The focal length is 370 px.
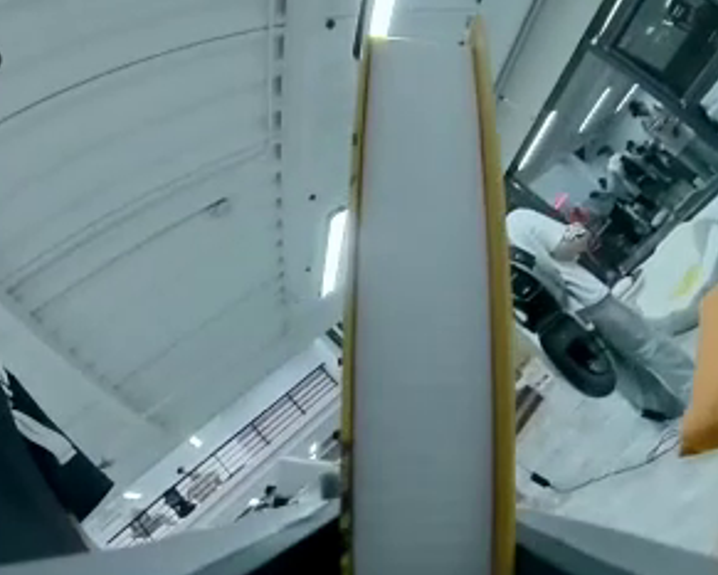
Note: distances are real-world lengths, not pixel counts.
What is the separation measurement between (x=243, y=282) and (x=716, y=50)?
3.977 metres

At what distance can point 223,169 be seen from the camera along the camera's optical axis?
215.9 centimetres

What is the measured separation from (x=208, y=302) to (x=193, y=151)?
1299 mm

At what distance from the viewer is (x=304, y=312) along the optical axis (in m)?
4.229

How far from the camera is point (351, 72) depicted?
2.289 metres

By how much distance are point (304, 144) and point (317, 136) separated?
145mm

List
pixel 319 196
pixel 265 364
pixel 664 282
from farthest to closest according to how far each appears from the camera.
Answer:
1. pixel 265 364
2. pixel 319 196
3. pixel 664 282

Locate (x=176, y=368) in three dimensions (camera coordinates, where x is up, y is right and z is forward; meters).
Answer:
(-0.671, -1.598, 3.111)

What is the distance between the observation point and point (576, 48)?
244.6 centimetres

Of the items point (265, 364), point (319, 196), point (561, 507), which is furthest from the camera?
point (265, 364)

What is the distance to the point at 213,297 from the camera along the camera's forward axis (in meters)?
2.904

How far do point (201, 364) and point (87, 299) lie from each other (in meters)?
1.514

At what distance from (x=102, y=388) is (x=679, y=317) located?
3.805m

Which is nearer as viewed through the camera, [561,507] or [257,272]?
[561,507]

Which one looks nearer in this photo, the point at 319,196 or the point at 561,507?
the point at 561,507

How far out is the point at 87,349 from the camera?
2201 millimetres

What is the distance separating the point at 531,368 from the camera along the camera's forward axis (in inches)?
150.65

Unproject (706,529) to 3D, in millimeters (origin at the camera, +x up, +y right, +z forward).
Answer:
(-789, 1133, 748)

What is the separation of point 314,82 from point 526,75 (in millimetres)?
1943

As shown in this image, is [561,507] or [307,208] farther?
[307,208]

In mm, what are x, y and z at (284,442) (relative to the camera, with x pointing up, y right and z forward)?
(-2181, -1101, 5057)

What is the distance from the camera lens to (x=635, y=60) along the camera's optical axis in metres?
2.202

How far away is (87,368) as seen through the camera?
2294mm
